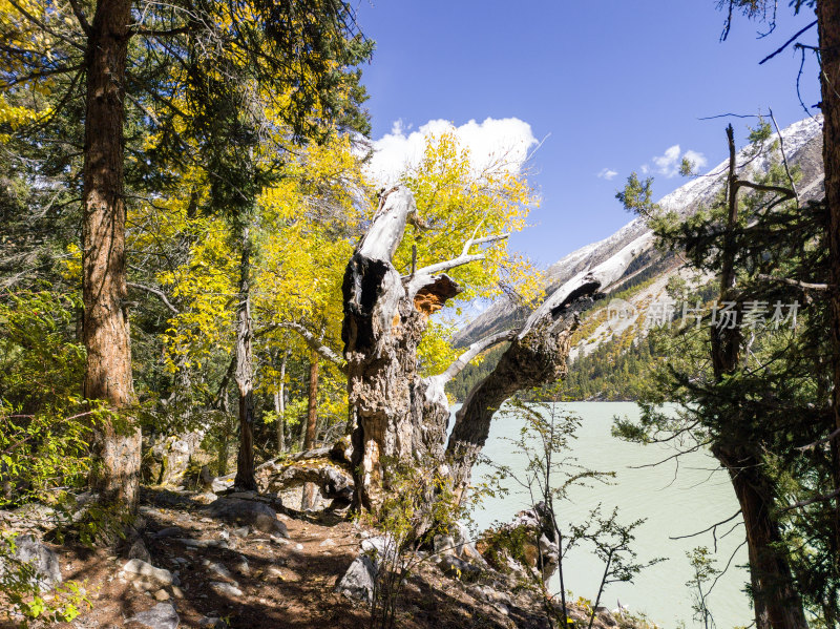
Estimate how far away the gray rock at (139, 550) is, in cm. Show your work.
Endpoints: (139, 537), (139, 559)
Actual span ~ 16.2 cm
Span in the image = 559 - 537 = 22 px
Focal length ~ 430 px
Distance = focal length * actual span / span in the image = 430 * 16.2 / 22 = 316.6 cm
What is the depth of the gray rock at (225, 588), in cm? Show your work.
Endpoints: (210, 586), (242, 592)
Actual span ~ 25.0 cm
Span in the image = sqrt((242 - 210)**2 + (592 - 586)**2) = 33 px
Distance = focal length * actual span / span in the image = 430 * 25.0 / 33 = 325.8 cm
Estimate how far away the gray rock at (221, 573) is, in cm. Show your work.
Endpoints: (205, 563), (238, 586)
Actual span ~ 32.5 cm
Span in the image = sqrt((238 - 205)**2 + (586 - 563)**2) = 40 px
Distance = focal length * actual span / span in the image = 430 * 32.5 / 40 = 349.4 cm
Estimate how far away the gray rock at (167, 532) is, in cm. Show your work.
Endpoints: (152, 534), (182, 531)
Actual span ~ 28.5 cm
Span in the image = sqrt((182 - 152)**2 + (534 - 531)**2) = 30 px
Distance = focal length * actual span / span in the image = 430 * 28.5 / 30 = 408.5 cm
